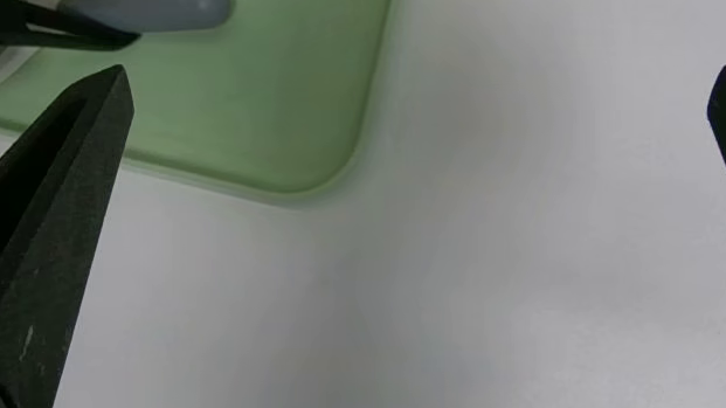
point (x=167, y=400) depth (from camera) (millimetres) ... 344
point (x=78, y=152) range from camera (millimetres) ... 97
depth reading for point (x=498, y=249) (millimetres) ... 323
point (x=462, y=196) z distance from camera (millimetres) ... 328
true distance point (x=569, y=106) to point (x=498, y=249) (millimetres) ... 68
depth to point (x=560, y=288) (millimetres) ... 317
